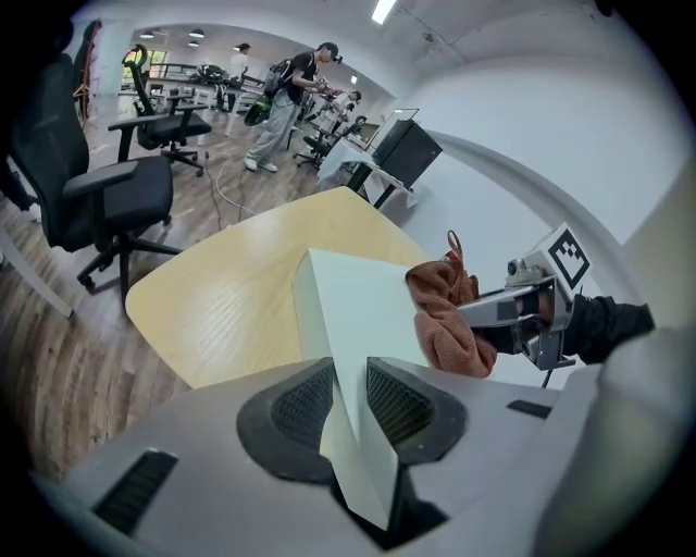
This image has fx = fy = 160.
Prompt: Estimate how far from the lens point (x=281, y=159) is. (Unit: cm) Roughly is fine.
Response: about 213 centimetres

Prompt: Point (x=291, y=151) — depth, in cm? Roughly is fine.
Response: about 254 centimetres

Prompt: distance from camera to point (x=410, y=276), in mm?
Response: about 205 millimetres

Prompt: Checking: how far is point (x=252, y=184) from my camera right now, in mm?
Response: about 1426 millimetres

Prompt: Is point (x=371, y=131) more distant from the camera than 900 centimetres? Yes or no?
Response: no

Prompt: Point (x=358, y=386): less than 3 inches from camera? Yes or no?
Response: no

